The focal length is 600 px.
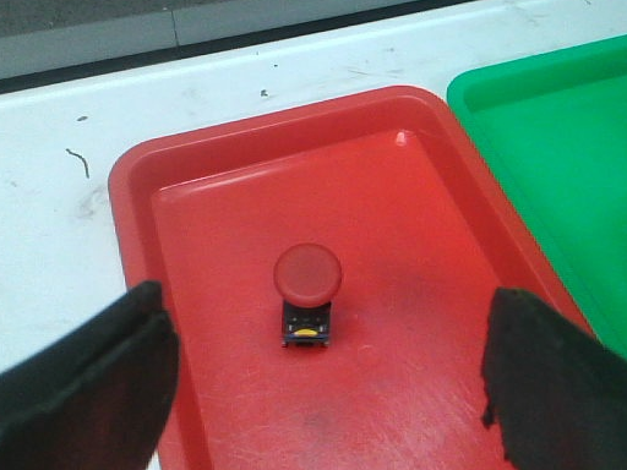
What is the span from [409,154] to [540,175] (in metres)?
0.10

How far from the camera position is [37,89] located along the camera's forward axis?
503mm

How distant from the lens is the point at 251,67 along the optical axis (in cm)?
52.8

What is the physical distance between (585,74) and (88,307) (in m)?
0.44

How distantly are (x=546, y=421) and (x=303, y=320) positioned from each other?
0.858ft

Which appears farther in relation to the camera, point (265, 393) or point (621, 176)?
point (621, 176)

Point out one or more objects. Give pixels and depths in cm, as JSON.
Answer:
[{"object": "red tray", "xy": [435, 229], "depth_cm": 43.7}, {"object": "white table", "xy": [32, 229], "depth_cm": 43.2}]

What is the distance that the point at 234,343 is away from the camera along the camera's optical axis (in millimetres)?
388

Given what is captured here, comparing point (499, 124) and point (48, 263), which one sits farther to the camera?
point (499, 124)

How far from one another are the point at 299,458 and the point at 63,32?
0.36 metres

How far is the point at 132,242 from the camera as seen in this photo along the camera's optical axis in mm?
395

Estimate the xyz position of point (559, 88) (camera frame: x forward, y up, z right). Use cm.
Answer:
(51.6, 12.9, 21.7)

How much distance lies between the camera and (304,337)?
1.183 ft

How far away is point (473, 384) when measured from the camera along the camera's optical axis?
0.38m

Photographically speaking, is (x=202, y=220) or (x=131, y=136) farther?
(x=131, y=136)

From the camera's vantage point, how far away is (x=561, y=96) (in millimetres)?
516

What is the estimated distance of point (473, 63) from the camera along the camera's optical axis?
539 mm

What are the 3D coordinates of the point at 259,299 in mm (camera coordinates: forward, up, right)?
(404, -42, -36)
